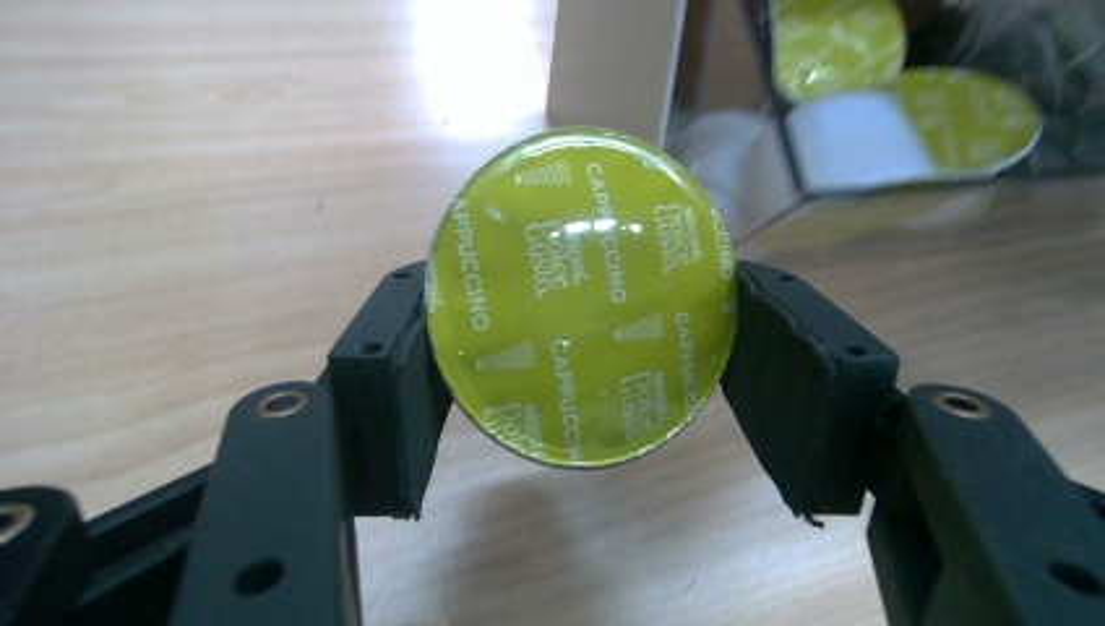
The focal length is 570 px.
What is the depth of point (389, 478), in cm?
7.2
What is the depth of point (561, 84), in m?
0.258
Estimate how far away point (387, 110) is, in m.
0.267
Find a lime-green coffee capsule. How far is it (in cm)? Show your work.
Location: (582, 296)
Edge pixels: (581, 129), (581, 465)
Apparent span = 465 − 129 = 336 px
Actual span ≈ 4.9 cm
Depth = focal length × actual span ÷ apparent span = 570 × 4.9 ÷ 336 = 8.3 cm
